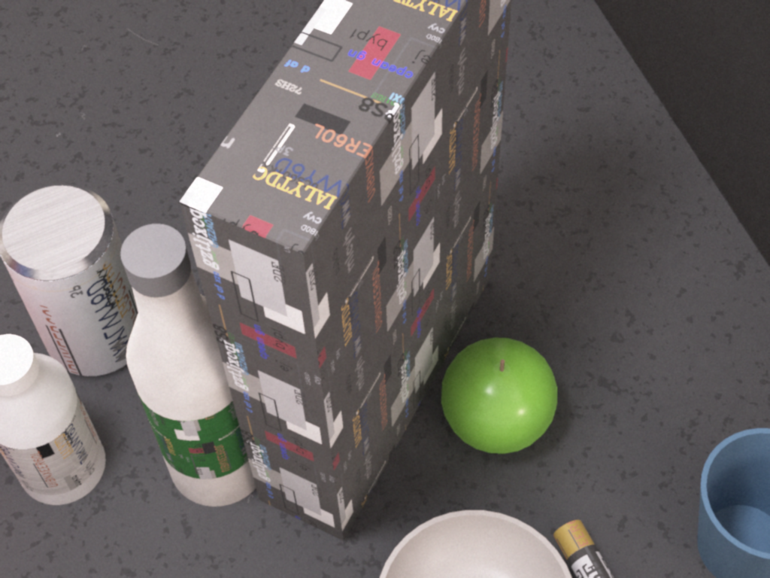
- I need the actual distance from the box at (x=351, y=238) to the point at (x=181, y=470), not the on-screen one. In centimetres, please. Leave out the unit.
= 24.7
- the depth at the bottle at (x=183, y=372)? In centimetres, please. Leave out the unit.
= 67.0
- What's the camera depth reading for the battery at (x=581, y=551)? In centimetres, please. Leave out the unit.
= 75.9
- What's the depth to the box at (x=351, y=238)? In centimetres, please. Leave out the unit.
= 57.3
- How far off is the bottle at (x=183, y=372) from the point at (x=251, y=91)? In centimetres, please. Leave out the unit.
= 35.0
